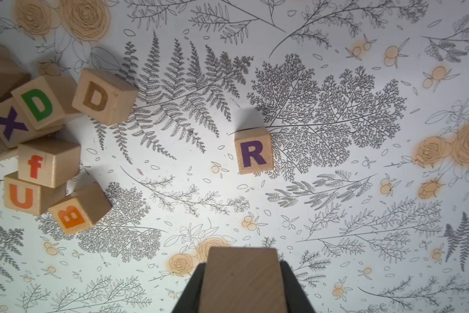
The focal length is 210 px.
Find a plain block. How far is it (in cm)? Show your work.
Pixel: (31, 198)
Edges: (27, 213), (35, 183)
Span in the image = sqrt((35 - 27)^2 + (213 - 183)^2) = 31 px
Actual span ≈ 2.8 cm
Distance = focal length * actual span / span in the image = 210 * 2.8 / 31 = 19.0 cm
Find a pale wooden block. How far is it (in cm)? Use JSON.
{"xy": [43, 97], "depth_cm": 15.4}
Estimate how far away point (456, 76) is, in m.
0.182
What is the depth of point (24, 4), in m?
0.162
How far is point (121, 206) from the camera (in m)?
0.213
